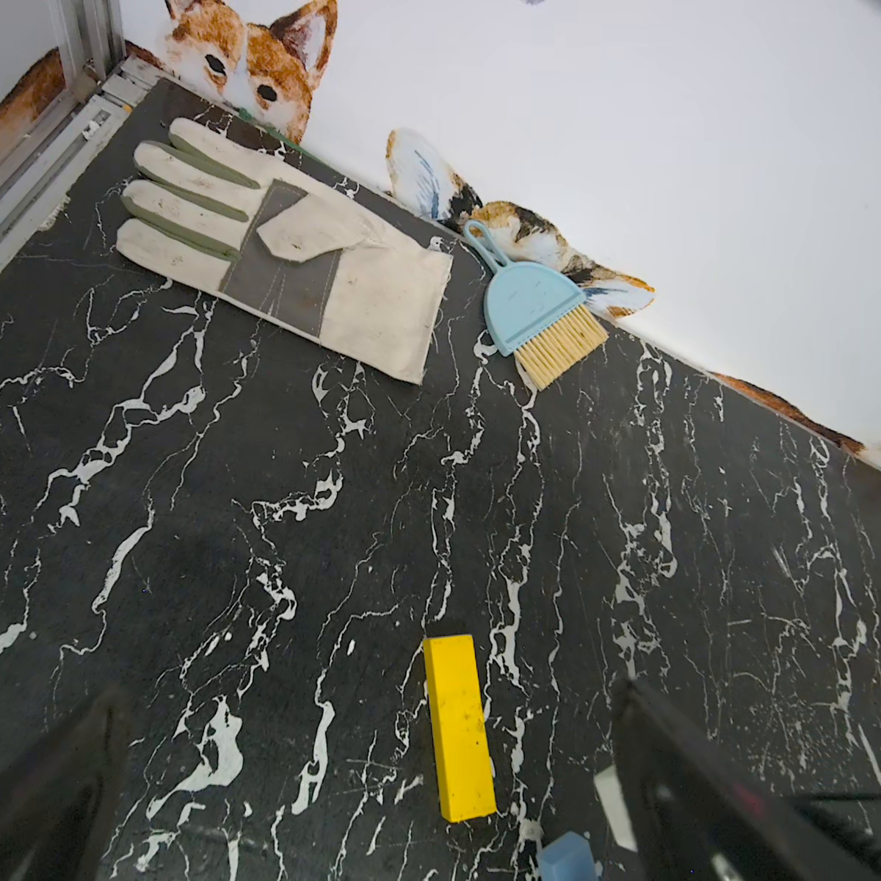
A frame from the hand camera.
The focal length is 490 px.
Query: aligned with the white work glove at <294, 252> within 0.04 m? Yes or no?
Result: No
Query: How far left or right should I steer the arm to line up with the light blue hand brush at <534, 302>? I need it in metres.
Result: 0.145 m to the right
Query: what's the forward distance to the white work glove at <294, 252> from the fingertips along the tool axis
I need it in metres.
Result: 0.338 m
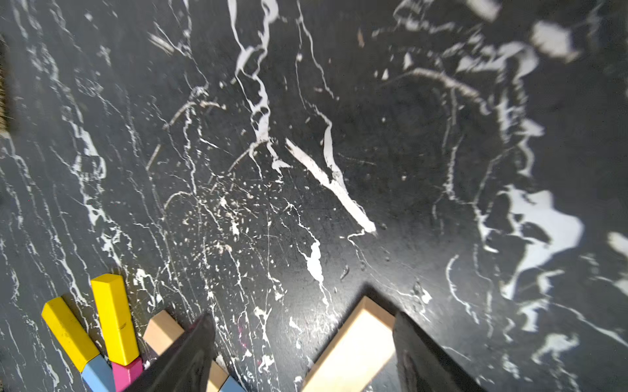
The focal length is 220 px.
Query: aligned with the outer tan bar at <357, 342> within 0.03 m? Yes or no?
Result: No
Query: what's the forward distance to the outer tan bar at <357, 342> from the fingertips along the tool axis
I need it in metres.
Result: 0.027 m
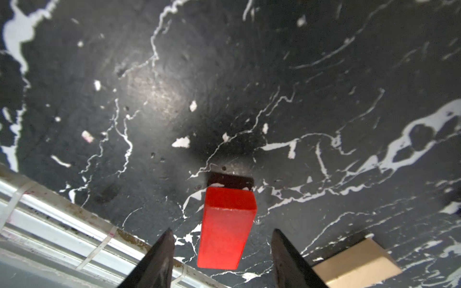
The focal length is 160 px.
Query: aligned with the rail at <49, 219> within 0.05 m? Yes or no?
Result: No
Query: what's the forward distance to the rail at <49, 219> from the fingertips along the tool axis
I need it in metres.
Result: 0.019 m
